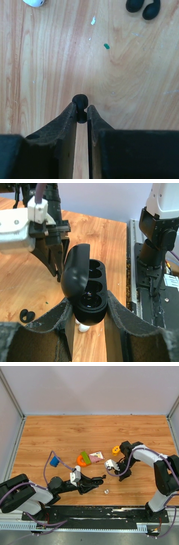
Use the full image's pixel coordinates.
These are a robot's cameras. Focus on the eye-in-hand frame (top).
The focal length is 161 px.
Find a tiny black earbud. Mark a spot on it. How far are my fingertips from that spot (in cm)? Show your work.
Where the fingertips would meet: pixel (81, 108), depth ≈ 14.9 cm
Tiny black earbud: pixel (80, 100), depth ≈ 15.1 cm
Ahead = object depth - fingertip depth = 15.1 - 14.9 = 0.2 cm
Right of the fingertips ≈ -0.1 cm
Down from the fingertips ≈ -0.6 cm
Distance = √(ahead² + right² + down²) = √(0.2² + (-0.1)² + (-0.6)²) = 0.6 cm
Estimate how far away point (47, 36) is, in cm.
15.6
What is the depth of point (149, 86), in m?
0.15
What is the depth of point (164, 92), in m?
0.15
